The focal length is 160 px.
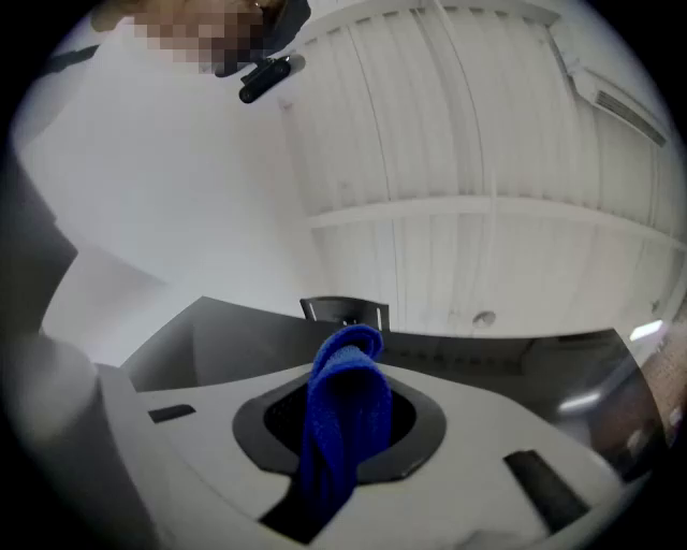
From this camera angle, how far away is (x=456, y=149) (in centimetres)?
83.8

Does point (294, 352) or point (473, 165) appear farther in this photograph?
point (473, 165)

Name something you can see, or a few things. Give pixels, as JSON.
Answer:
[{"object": "cloth", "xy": [347, 420]}, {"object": "TV", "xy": [204, 333]}]

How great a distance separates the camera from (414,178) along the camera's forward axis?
41.67 inches

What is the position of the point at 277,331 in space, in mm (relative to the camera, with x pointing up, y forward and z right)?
(-95, 255, -114)

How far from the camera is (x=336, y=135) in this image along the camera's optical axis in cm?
108.8

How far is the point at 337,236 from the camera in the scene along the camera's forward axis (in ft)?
5.05

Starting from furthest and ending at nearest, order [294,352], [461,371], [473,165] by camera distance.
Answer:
[473,165] → [294,352] → [461,371]

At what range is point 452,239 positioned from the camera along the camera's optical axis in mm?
1142

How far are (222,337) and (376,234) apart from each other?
1.33 m

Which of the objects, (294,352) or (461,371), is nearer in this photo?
(461,371)

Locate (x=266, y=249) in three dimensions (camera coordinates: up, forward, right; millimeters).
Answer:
(170, 1017, -525)

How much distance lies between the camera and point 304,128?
1121mm

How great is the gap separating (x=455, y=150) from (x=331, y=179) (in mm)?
1010

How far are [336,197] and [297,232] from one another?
1.528ft

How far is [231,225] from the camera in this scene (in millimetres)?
775

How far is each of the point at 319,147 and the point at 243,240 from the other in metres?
1.03

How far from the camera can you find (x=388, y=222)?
1295 mm
